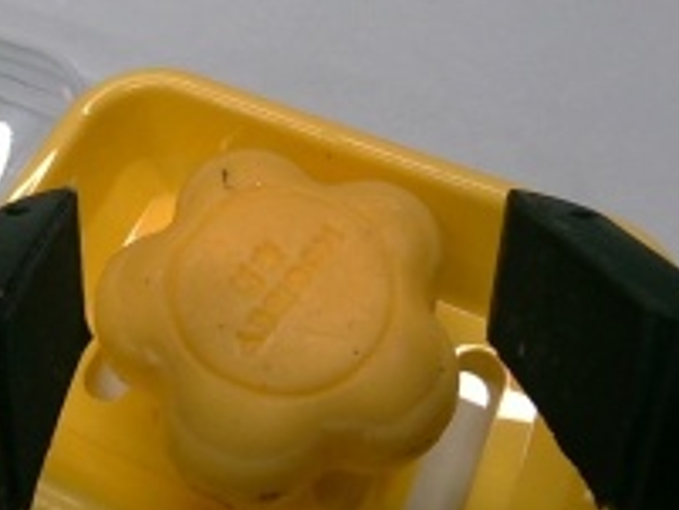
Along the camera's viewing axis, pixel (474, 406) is 6.2 in out.
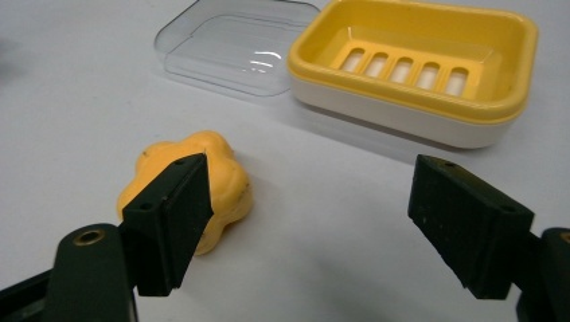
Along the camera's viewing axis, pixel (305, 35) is 7.5 in out.
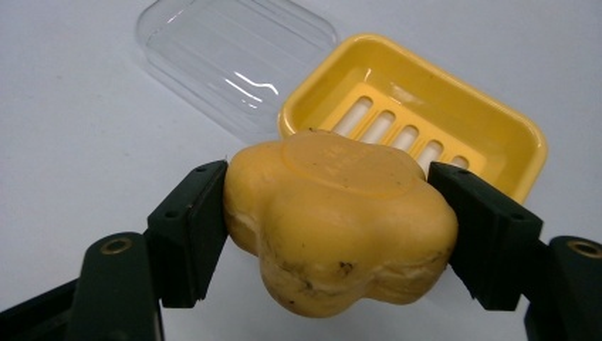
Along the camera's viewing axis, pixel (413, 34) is 9.3 in out.
